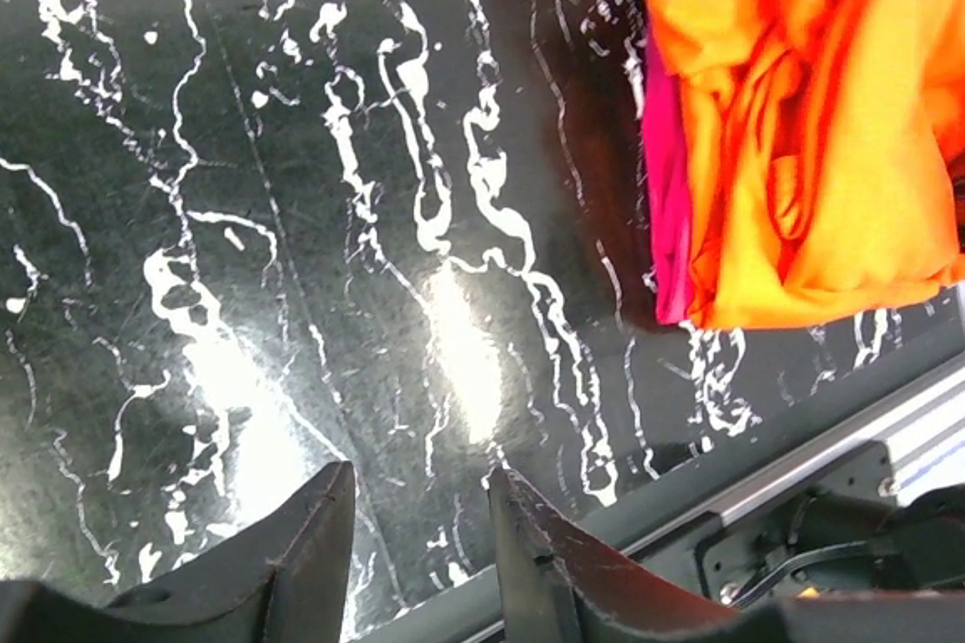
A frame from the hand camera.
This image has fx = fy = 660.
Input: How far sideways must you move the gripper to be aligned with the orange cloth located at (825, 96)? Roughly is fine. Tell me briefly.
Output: 190 mm right.
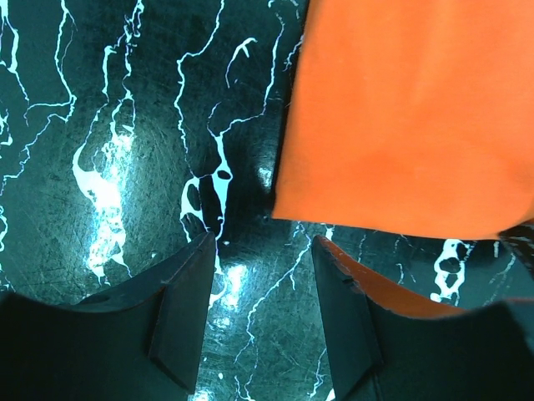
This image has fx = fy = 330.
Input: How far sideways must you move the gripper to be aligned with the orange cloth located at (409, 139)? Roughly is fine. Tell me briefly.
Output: 77 mm right.
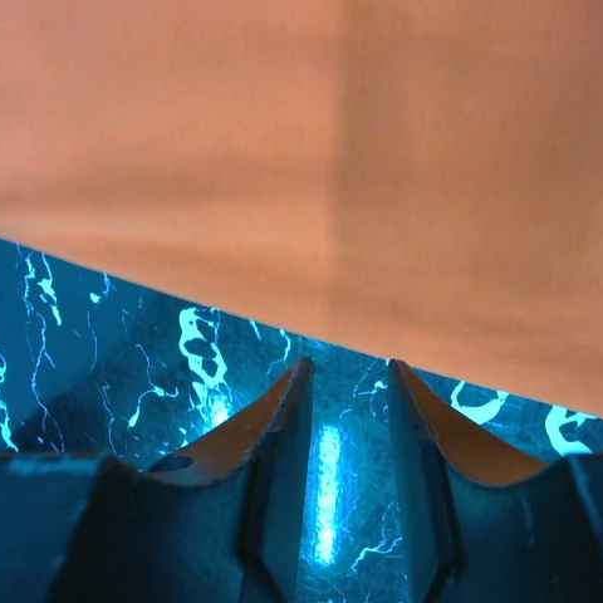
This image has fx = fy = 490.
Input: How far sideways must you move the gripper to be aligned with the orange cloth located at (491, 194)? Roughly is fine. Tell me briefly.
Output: 49 mm right.
